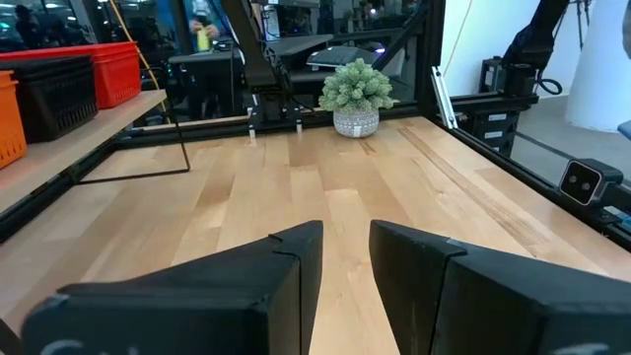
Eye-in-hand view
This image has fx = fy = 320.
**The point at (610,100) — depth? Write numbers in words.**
Eighty-six inches

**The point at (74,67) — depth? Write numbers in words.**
Twelve inches

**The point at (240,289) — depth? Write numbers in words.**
Two inches

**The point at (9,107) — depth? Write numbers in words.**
Ten inches

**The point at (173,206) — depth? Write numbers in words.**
Eighteen inches

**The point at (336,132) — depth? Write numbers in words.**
Twenty-seven inches

